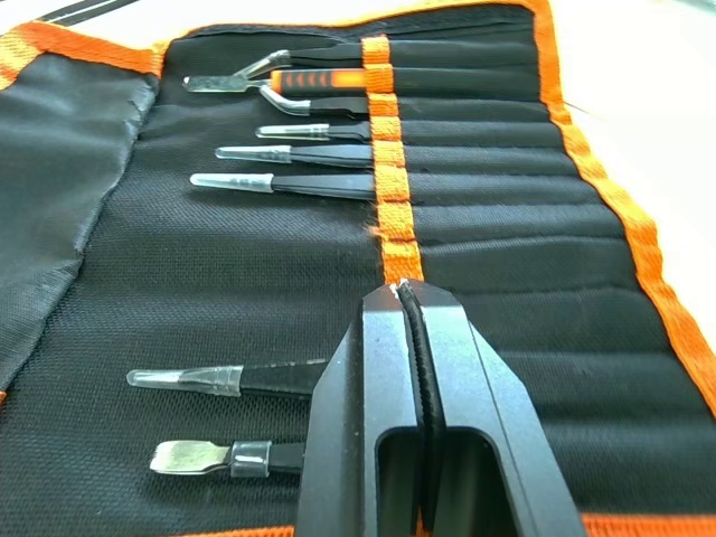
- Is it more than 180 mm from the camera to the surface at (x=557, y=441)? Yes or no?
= no
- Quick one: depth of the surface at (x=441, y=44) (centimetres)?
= 18.7
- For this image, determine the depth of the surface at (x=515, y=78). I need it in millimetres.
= 180
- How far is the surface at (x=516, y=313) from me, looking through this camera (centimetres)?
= 11.3
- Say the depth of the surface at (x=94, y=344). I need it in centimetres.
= 10.9
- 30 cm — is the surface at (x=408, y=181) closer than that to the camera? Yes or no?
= yes
